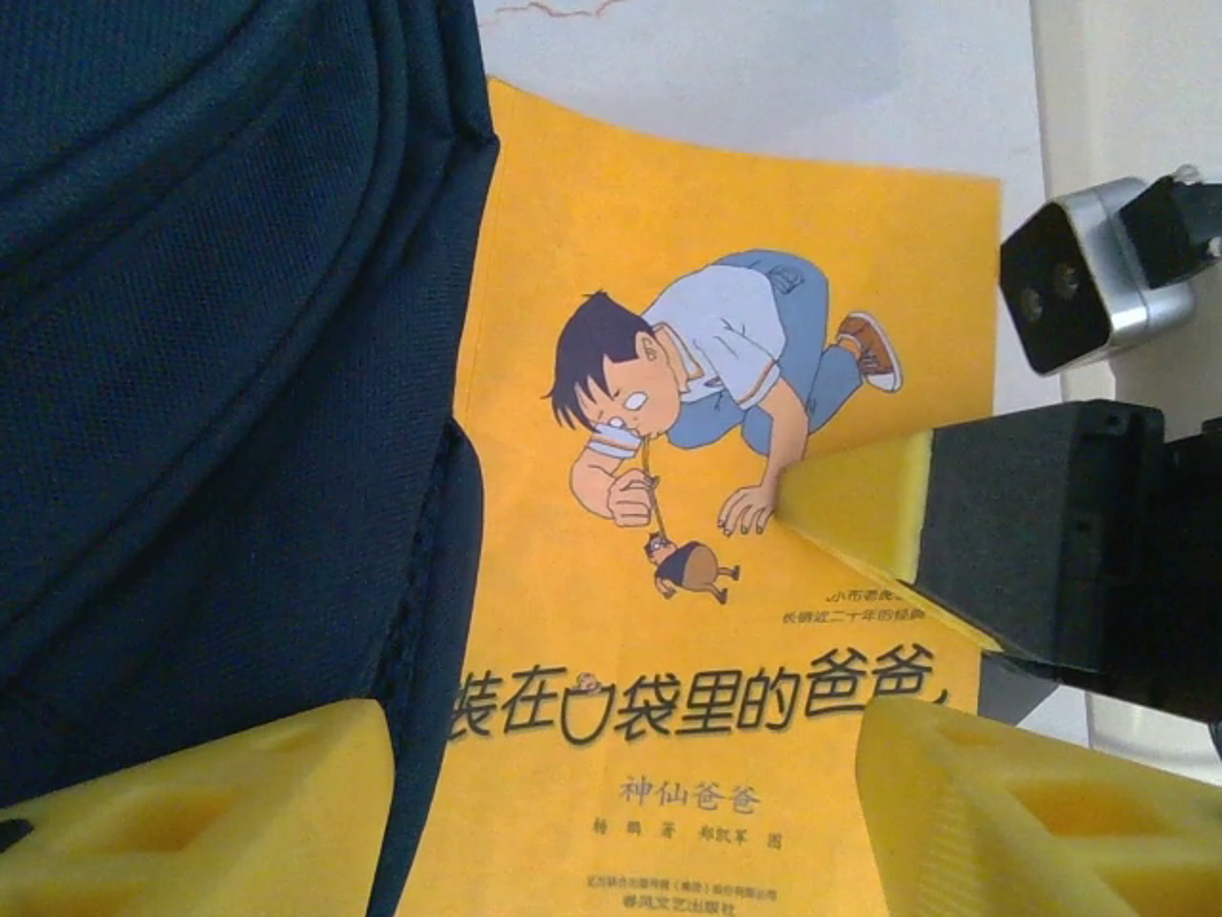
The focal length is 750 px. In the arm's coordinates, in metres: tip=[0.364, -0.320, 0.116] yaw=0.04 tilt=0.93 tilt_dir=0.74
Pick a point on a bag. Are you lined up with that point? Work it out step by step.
Bag: at (209, 384)
Spot straight below the gripper: (437, 687)
Error right in the picture ≈ -0.039 m
Error up in the picture ≈ 0.045 m
Picture right, in the arm's axes = (cos(yaw), sin(yaw)) = (cos(0.04), sin(0.04)) = (0.999, 0.040)
Picture up, in the arm's axes = (-sin(yaw), cos(yaw)) = (-0.040, 0.999)
Move = error right × picture right + error up × picture up = -0.039 × (0.999, 0.040) + 0.045 × (-0.040, 0.999) = (-0.041, 0.043) m
Target = tip + move = (0.364, -0.320) + (-0.041, 0.043) = (0.323, -0.277) m
Length of the move = √((-0.041)² + 0.043²) = 0.059 m
Lined up (within 0.02 m)? 0.059 ≥ 0.02, so no
